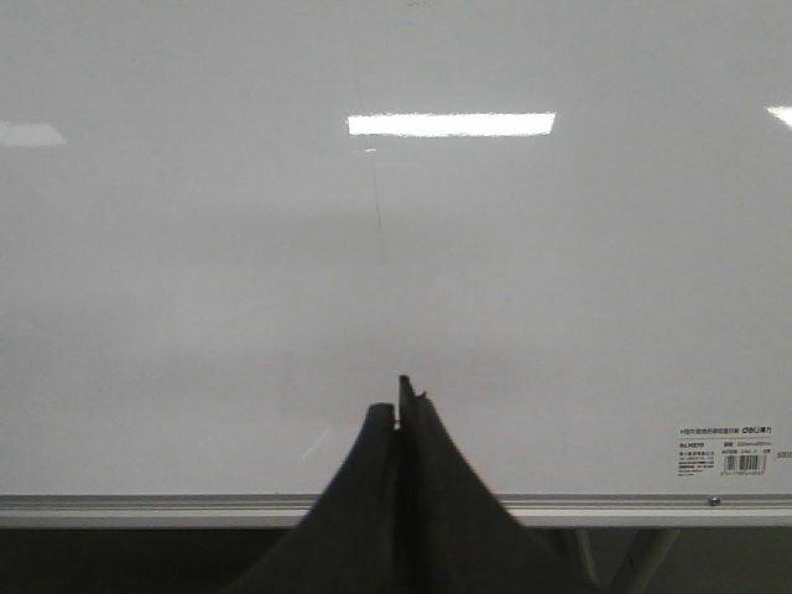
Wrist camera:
Operator: How far does the product sticker lie from the point of view of this shot in cm? Number only.
Robot: 31.5
Operator: How wide does the hand have to open to take the product sticker in cm? Number only.
Robot: 2.6
